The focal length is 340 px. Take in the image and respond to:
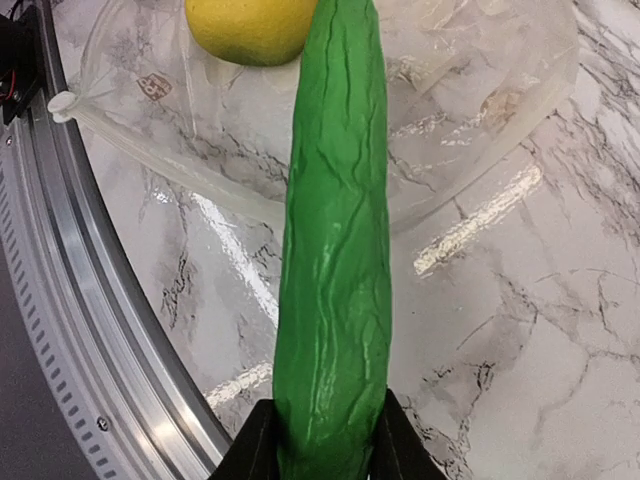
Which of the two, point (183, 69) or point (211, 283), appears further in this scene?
point (183, 69)

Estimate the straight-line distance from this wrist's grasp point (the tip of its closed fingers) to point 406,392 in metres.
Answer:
0.068

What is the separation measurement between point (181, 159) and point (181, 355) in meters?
0.109

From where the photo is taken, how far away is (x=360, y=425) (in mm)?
72

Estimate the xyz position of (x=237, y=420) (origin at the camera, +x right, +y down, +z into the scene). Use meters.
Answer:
(-0.039, 0.096, 0.161)

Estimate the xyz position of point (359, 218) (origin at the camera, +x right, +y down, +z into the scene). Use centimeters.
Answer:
(1.1, -0.4, 7.8)

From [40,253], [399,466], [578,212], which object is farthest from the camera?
[40,253]

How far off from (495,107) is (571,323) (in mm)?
111

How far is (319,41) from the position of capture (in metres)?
0.087

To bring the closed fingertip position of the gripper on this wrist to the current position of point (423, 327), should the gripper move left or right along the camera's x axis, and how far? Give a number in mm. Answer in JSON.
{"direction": "right", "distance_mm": 49}

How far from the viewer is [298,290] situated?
0.261 ft

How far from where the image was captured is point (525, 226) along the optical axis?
0.138 meters

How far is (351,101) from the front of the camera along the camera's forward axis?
82 mm

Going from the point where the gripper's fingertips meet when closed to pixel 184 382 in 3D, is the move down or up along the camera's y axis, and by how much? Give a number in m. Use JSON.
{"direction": "down", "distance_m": 0.028}

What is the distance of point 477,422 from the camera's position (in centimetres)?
13.4

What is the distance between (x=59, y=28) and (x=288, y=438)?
1.358 ft

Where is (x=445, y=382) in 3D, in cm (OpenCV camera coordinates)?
(6.1, 6.6, 14.0)

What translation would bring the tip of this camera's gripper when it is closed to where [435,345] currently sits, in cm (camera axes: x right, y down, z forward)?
(5.4, -0.3, 5.0)

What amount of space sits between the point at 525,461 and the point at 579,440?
3.2 centimetres

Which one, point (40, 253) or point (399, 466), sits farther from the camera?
point (40, 253)

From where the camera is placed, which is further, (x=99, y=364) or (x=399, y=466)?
(x=99, y=364)

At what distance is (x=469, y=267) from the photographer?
0.470 ft

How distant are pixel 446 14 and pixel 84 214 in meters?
0.260

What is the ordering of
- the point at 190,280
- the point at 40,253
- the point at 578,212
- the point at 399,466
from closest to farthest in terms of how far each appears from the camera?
the point at 399,466 < the point at 578,212 < the point at 190,280 < the point at 40,253

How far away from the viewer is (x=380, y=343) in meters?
0.076

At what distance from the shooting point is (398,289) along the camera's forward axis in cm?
15.0

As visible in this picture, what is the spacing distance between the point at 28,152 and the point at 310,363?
31.6 cm
